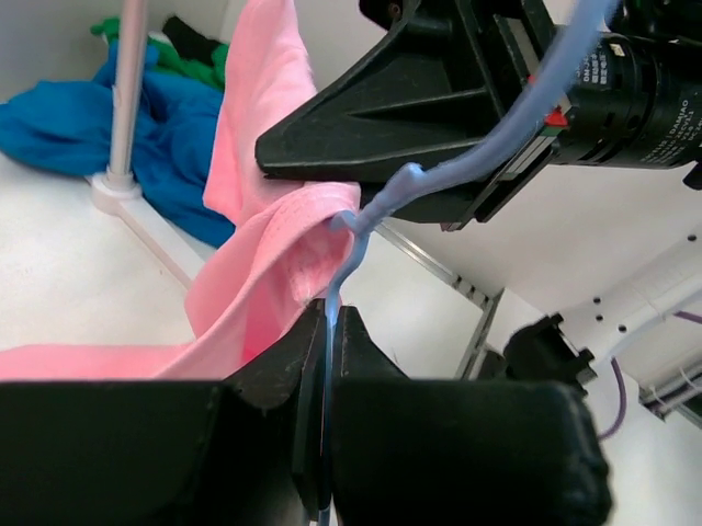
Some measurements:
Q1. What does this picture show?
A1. A close-up from a robot's gripper shows black grippers at a piece of pink fabric and a light blue strand, with more cloth lying on a white surface behind.

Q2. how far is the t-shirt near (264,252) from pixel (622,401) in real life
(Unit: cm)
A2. 72.5 centimetres.

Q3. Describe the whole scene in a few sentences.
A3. Two black robot grippers are close together around pink fabric, with a pale blue strand running down between the near fingers. Behind them, blue, green and black cloth lies in a heap near a white post on a white surface. White robot arm parts and purple cable are visible on the right.

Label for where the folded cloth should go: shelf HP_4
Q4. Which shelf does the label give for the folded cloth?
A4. The label gives shelf HP_4.

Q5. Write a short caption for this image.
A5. Robot grippers handle pink cloth and a light blue strand above a white surface.

